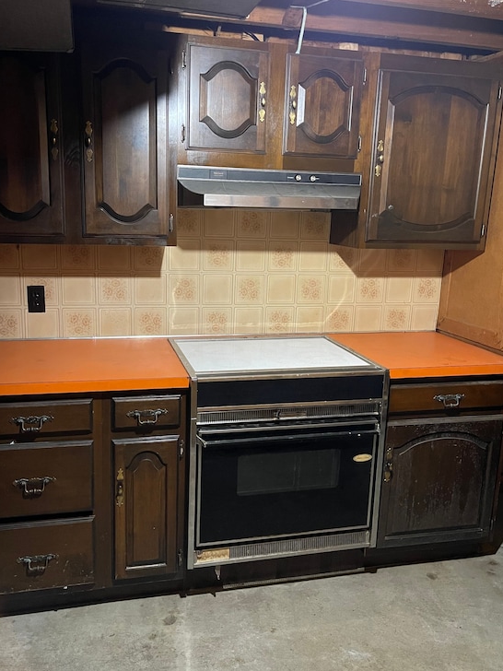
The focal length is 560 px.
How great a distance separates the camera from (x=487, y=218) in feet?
8.52

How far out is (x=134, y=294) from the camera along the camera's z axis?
252cm

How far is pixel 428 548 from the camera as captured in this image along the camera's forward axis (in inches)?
100

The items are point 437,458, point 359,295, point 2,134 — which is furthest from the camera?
point 359,295

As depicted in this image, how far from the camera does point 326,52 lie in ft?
7.42

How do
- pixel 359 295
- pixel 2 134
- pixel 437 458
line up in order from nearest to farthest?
pixel 2 134, pixel 437 458, pixel 359 295

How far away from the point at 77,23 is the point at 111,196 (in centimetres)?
61

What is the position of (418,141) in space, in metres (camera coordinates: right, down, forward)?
(0.71, -0.83, 2.42)

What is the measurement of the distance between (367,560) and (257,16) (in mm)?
2318

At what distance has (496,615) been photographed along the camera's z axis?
2.24 metres

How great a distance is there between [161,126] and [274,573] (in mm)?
1862

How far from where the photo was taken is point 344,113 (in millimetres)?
2331

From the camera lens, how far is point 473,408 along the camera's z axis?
94.8 inches

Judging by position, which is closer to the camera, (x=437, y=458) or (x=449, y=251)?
(x=437, y=458)

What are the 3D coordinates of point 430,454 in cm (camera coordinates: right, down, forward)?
(75, 50, 238)

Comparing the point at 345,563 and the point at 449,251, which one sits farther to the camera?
the point at 449,251

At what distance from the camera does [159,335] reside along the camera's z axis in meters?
2.60

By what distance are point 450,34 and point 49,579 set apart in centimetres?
277

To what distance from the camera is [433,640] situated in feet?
6.83

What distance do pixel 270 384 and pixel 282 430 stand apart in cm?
19

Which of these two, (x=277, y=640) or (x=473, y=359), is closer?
(x=277, y=640)

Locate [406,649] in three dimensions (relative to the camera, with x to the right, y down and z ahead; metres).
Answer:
(0.55, 1.11, 2.03)

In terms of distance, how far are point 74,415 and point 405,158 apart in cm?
171
